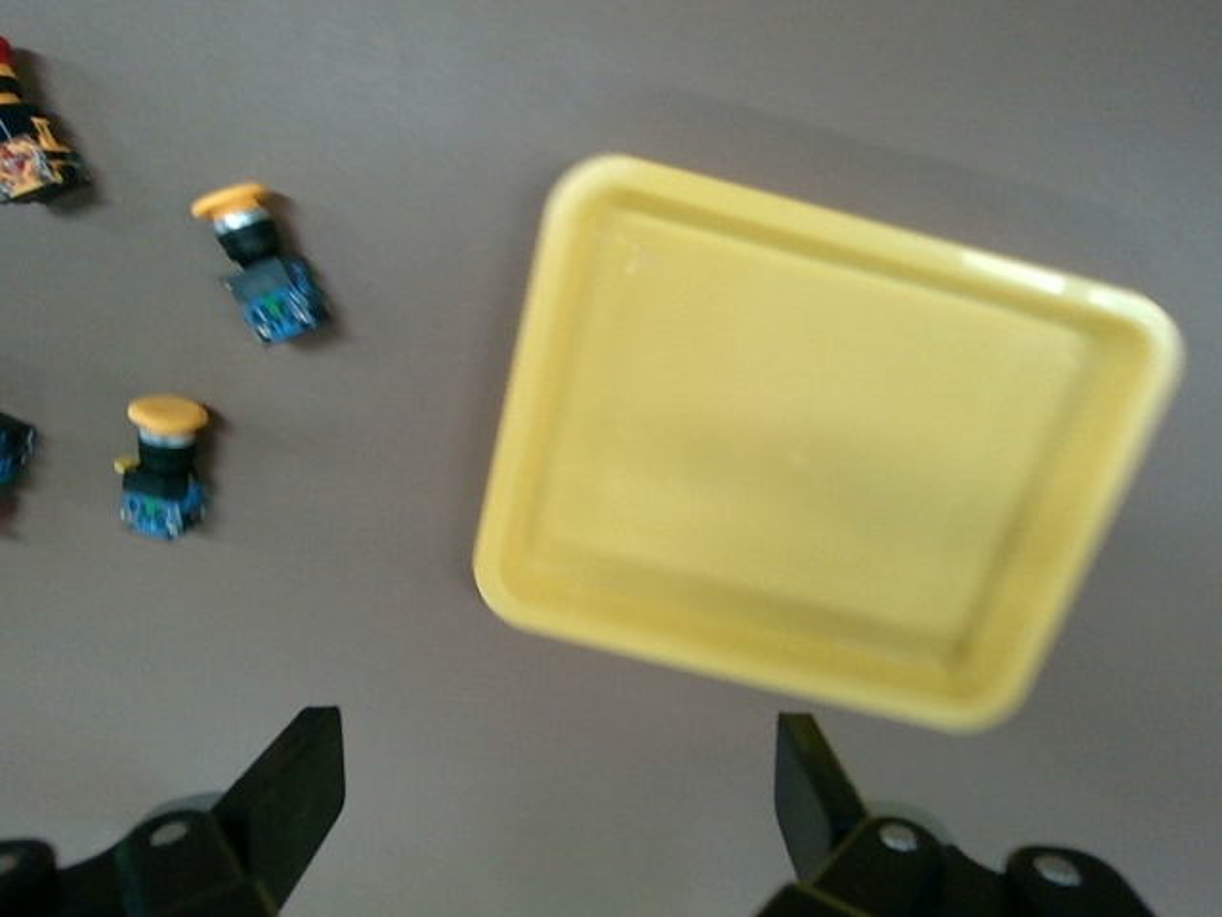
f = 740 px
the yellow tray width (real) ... 33.5cm
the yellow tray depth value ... 42.3cm
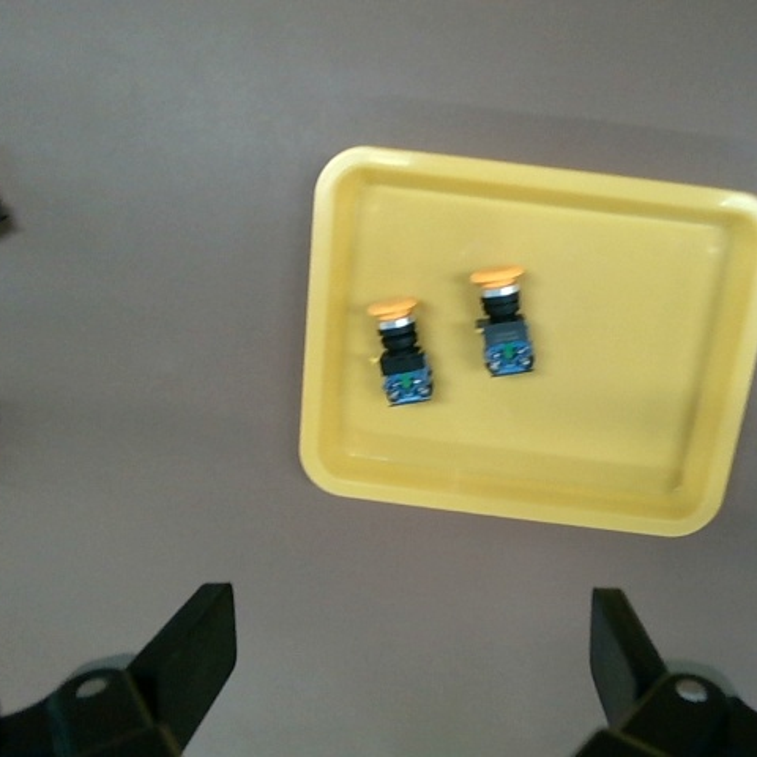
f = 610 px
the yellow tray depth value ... 48.9cm
